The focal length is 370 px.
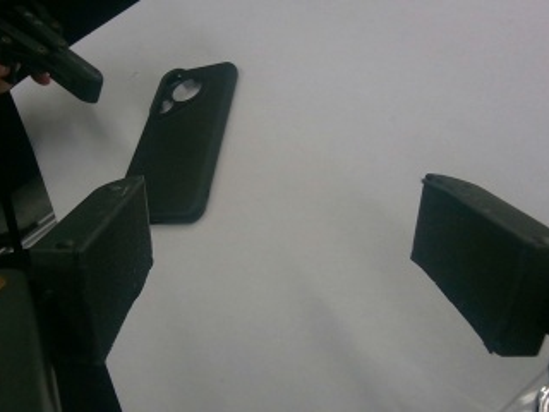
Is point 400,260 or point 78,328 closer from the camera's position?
point 78,328

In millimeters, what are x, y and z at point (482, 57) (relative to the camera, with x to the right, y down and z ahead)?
(148, -106, 271)

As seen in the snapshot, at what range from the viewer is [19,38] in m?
0.27

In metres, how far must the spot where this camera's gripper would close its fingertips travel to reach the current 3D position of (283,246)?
0.12

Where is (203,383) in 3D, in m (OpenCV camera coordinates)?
(-0.039, 0.097, 0.201)

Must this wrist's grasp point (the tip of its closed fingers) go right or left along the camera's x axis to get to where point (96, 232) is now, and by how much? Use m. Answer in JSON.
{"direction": "left", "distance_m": 0.038}

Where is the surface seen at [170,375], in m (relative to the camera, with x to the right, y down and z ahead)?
(-0.059, 0.096, 0.208)

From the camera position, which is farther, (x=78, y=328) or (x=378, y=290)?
(x=378, y=290)

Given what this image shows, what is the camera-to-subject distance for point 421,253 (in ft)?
0.35

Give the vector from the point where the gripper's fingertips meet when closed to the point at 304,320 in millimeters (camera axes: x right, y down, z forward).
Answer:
(13, 56, 92)

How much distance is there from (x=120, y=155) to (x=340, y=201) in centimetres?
20.2

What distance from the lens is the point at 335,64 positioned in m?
0.31

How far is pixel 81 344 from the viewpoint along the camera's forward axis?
0.07 metres

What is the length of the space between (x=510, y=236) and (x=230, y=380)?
0.17 metres

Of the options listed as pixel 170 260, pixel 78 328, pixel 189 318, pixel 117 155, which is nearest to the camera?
pixel 78 328

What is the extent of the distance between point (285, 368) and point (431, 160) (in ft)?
0.50

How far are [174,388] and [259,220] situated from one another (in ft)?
0.37

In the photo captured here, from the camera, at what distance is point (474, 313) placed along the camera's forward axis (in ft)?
0.28

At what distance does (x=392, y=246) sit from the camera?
21.3 cm

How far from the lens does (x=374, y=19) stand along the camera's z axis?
32.8 cm

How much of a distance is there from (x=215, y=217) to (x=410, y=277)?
0.430ft

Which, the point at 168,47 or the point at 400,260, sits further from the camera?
the point at 168,47

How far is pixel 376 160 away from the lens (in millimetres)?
248

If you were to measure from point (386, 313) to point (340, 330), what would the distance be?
2.5 centimetres

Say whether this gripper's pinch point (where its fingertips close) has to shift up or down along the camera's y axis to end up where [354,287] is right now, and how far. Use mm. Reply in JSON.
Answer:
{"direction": "down", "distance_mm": 38}

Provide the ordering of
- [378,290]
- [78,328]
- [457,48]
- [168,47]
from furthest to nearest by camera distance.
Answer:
[168,47], [457,48], [378,290], [78,328]

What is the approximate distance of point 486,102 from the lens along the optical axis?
0.815 feet
